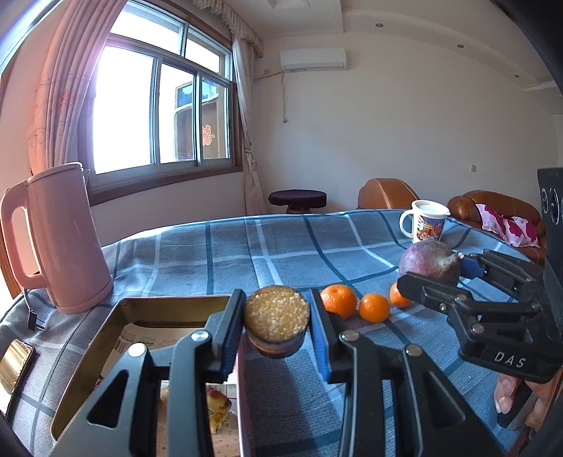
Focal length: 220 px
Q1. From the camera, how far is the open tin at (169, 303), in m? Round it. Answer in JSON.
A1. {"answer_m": 0.21}

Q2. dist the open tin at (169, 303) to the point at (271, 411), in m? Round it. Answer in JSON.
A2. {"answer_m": 0.16}

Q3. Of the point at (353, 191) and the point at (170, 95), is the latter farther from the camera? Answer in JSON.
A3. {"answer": false}

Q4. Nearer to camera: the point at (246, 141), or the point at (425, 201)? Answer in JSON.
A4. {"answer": "point at (425, 201)"}

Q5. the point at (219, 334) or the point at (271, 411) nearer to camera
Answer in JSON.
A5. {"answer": "point at (219, 334)"}

